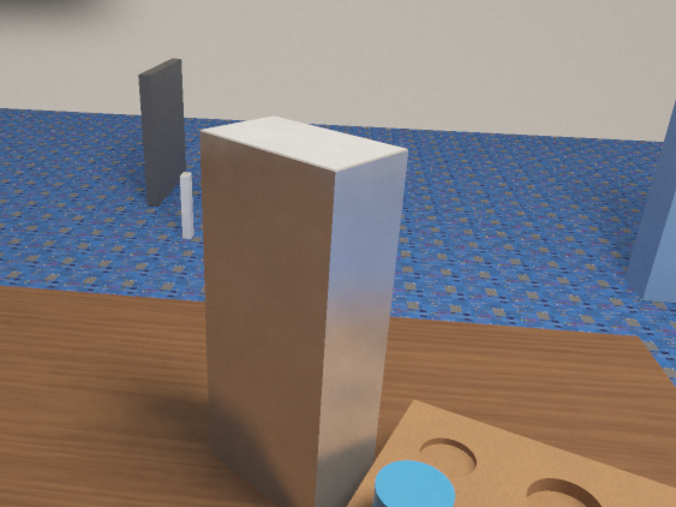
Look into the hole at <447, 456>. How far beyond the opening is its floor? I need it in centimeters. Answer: 0.5
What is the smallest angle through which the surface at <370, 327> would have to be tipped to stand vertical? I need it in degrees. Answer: 0
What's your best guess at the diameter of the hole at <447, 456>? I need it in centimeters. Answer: 3.7
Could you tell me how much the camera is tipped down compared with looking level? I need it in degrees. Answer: 24
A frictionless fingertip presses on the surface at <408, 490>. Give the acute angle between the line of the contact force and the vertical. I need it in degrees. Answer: 0
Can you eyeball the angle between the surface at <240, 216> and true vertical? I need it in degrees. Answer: 0
